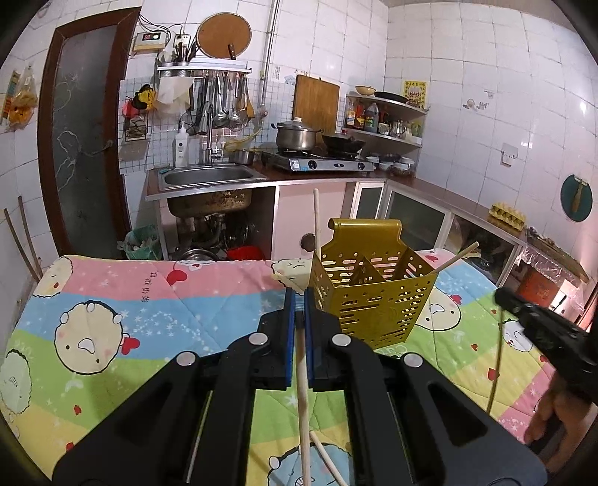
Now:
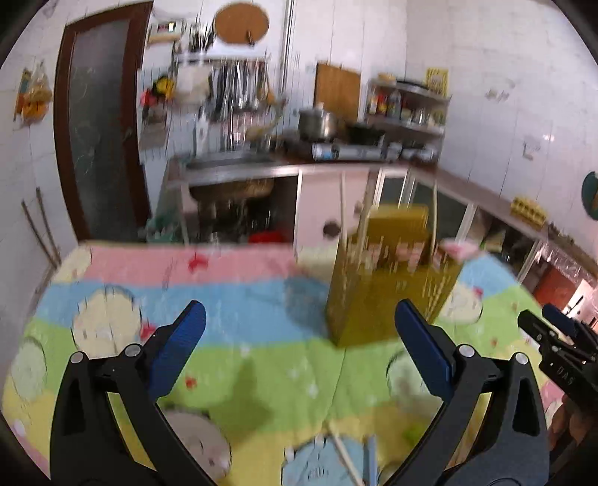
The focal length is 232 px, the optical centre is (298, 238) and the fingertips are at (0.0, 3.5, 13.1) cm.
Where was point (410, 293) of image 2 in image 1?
[386, 303]
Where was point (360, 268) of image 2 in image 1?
[334, 280]
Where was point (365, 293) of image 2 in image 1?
[341, 305]
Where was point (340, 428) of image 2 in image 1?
[322, 436]
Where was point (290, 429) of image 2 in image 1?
[273, 439]
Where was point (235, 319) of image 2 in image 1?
[214, 333]
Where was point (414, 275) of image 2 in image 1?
[388, 285]
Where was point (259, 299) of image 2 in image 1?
[237, 313]
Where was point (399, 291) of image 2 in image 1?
[375, 301]
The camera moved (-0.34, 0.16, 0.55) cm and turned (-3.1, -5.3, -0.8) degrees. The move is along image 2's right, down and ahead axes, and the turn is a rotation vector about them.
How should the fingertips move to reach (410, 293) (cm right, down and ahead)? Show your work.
Match in image 1: (386, 303)
Lens distortion: too large to triangulate
Depth ≈ 23.2 cm
Right of the camera ≈ 12.4 cm
Down from the camera ≈ 6.2 cm
From the fingertips = (right, down, depth) − fingertips = (12.4, 6.2, 23.2) − (0.0, 3.5, 13.1) = (12.4, 2.7, 10.1) cm
Between the fingers? no
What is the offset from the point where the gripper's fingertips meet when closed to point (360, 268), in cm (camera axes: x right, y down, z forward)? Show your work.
Match in image 1: (334, 280)
Lens distortion: small
With the camera's turn undone = (334, 280) rotated by (3.1, 5.3, 0.8) degrees = (355, 268)
Disparity in x = 355 − 360 = -5 px, too small to triangulate
Depth ≈ 21.8 cm
Right of the camera ≈ 6.0 cm
Down from the camera ≈ 3.0 cm
From the fingertips = (right, down, depth) − fingertips = (6.0, 3.0, 21.8) − (0.0, 3.5, 13.1) = (6.0, -0.5, 8.7) cm
Between the fingers? no
